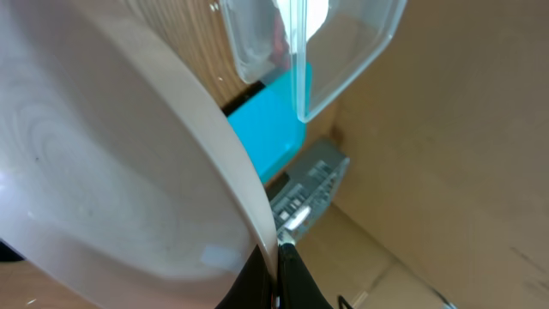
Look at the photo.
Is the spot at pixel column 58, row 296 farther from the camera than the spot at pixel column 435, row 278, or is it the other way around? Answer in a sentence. My answer is the spot at pixel column 435, row 278.
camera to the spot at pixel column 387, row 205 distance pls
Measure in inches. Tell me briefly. Maybe 36.4 inches.
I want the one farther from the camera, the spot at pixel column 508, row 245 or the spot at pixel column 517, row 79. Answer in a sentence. The spot at pixel column 508, row 245 is deeper.
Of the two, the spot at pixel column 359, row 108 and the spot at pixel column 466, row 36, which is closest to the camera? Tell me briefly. Going with the spot at pixel column 466, row 36.
